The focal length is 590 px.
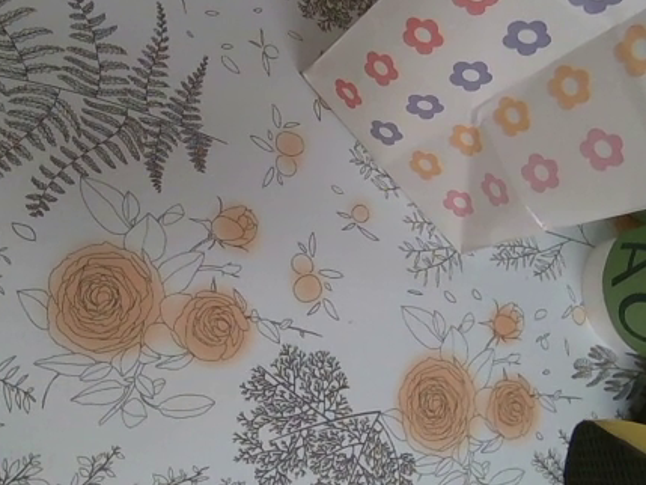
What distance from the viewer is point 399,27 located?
0.671 feet

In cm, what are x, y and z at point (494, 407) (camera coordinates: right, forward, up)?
(7.7, 27.4, -7.5)

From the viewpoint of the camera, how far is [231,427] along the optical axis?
0.711 feet

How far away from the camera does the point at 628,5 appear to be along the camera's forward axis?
171mm

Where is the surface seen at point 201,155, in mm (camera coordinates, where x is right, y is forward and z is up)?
(-49, 230, 34)

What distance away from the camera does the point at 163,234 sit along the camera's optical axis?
0.713ft

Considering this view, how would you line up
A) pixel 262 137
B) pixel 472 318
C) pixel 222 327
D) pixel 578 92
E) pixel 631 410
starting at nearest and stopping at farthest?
1. pixel 578 92
2. pixel 222 327
3. pixel 262 137
4. pixel 472 318
5. pixel 631 410

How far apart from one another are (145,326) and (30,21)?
121 mm

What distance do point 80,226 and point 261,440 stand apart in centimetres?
10.4

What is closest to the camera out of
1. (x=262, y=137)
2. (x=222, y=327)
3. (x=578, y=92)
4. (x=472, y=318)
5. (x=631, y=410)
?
(x=578, y=92)

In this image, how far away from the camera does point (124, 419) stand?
7.86 inches

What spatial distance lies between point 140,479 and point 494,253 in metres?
0.19

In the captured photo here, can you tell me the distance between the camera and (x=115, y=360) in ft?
0.66

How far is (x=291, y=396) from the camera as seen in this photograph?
0.23 m

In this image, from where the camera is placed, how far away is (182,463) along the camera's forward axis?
0.678 feet

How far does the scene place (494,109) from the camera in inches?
8.61

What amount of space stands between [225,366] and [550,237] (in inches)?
7.23

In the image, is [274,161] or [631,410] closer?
[274,161]

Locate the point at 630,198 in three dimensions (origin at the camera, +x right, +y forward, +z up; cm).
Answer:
(9.9, 19.8, 1.4)

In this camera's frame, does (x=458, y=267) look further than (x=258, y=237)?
Yes

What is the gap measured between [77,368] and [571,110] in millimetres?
187

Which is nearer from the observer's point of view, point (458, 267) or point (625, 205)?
point (625, 205)

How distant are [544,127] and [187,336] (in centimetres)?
14.7
